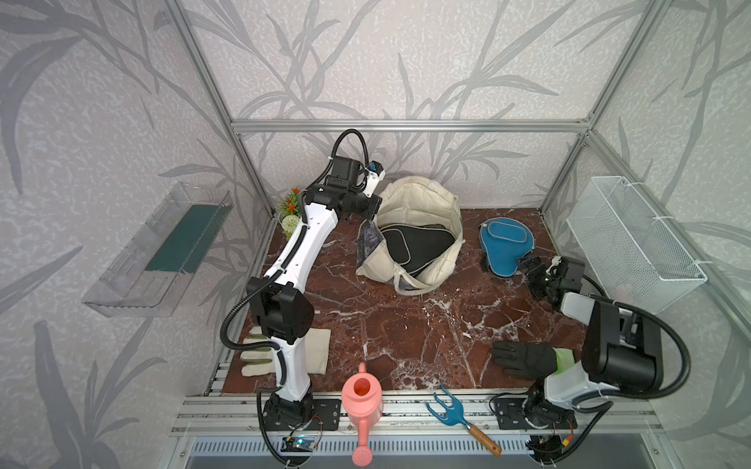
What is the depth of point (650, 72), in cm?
76.3
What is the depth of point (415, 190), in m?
0.945
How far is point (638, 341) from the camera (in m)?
0.496
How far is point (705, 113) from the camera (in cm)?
63.3
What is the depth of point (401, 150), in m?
1.064
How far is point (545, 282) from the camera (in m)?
0.820
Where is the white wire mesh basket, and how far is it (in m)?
(643, 266), 0.637 m
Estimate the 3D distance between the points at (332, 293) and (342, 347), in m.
0.191
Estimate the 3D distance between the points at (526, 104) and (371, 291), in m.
0.804
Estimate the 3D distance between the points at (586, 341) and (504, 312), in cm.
44.3
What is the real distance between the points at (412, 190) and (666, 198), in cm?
66.7
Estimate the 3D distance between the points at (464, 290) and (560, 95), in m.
0.700
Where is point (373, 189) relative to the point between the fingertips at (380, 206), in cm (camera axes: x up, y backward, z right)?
3.7, 9.9, -1.2
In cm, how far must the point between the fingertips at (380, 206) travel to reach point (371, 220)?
11.2
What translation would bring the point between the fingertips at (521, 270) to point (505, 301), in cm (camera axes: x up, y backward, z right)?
-10.5, 0.0, -5.2
